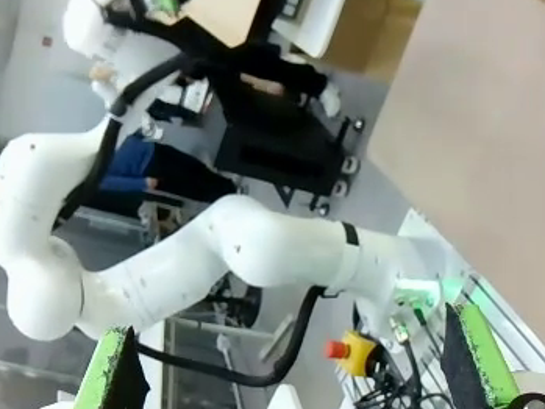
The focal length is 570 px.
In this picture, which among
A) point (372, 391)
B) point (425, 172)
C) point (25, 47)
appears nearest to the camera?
point (425, 172)

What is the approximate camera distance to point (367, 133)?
2.843 metres

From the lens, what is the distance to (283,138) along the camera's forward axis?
2.789m

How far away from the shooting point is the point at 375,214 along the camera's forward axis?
2560 millimetres

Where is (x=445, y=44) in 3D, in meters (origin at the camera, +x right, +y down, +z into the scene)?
(0.273, -0.251, 0.839)

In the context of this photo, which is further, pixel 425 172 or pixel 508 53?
pixel 425 172

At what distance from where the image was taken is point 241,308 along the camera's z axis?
3.729 m

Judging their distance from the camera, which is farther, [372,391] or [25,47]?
[25,47]

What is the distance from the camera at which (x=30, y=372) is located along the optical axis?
128.57 inches

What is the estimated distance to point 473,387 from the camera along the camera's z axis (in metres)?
0.113

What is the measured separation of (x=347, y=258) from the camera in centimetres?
87.9

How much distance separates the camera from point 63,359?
3.463m

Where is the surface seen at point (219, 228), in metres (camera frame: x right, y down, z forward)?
(-0.078, 0.035, 0.827)

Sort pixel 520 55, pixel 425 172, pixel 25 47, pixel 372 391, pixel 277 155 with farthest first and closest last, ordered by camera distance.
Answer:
1. pixel 25 47
2. pixel 277 155
3. pixel 372 391
4. pixel 425 172
5. pixel 520 55

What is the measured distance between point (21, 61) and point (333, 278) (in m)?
5.404

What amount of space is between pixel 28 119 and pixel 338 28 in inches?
172.11

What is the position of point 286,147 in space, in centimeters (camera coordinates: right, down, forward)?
(6.9, -27.8, 275.5)

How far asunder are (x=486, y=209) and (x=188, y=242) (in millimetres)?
422

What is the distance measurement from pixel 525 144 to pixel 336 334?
6.744 feet

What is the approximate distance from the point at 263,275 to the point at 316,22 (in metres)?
0.993

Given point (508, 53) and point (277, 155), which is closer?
point (508, 53)

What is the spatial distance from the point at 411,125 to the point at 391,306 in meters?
0.302

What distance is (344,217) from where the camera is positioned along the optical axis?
286.0 centimetres
